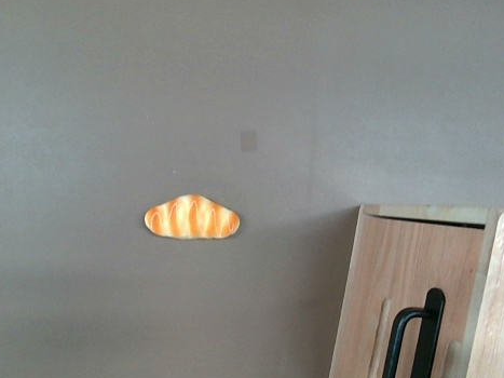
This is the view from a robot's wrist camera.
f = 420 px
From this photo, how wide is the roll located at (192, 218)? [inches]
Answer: 2.5 inches
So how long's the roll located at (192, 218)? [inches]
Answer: 5.3 inches
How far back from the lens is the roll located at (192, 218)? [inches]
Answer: 23.2 inches
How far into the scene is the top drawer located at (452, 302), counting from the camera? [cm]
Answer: 34.7 centimeters
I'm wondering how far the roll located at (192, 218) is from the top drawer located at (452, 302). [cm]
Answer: 34.9 centimeters
